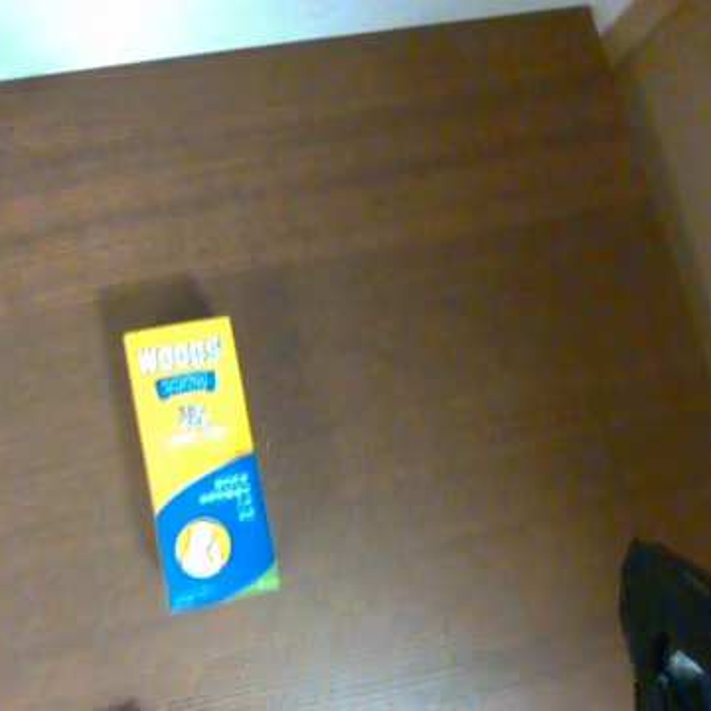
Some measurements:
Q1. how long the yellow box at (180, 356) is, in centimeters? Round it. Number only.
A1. 14

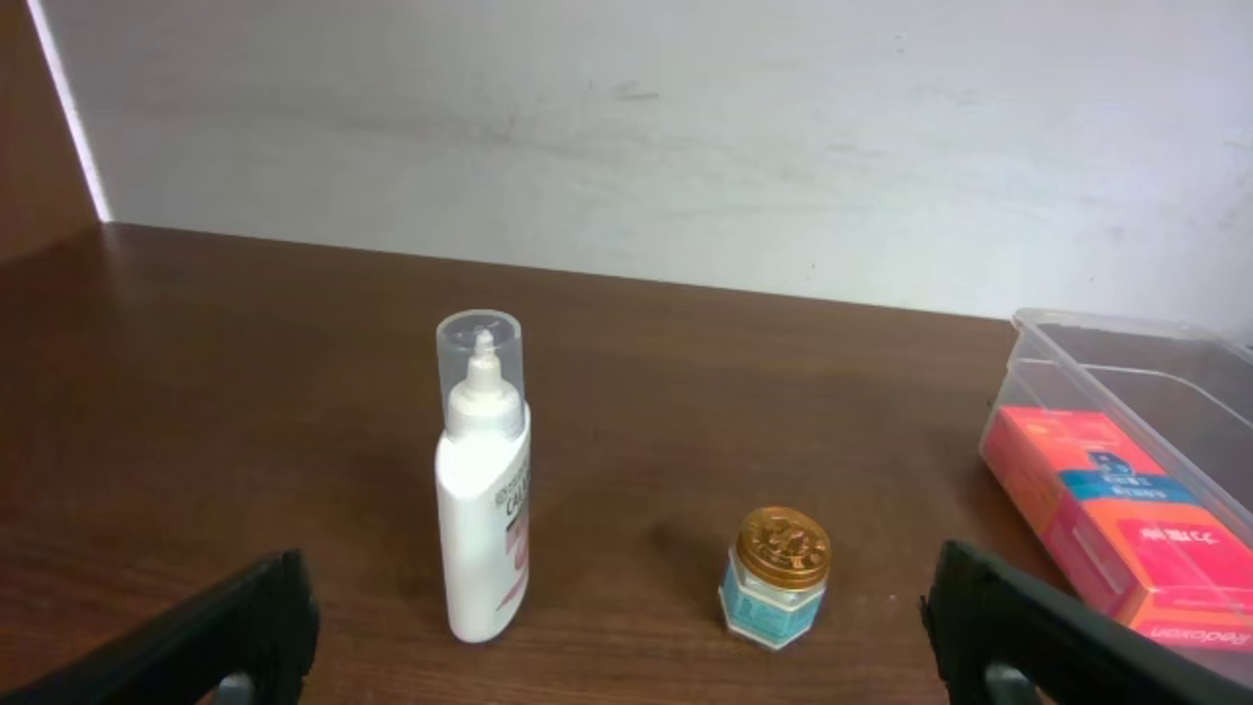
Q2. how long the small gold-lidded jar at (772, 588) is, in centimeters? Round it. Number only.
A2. 6

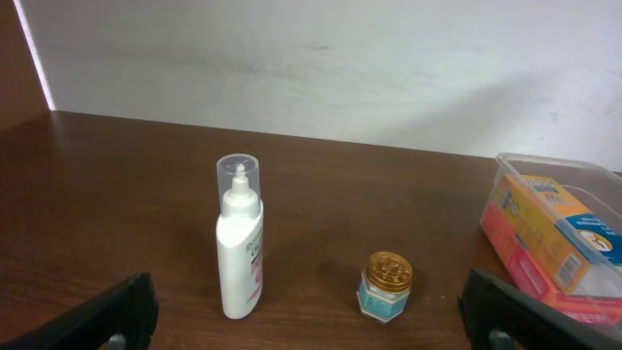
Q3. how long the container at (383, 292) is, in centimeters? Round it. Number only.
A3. 6

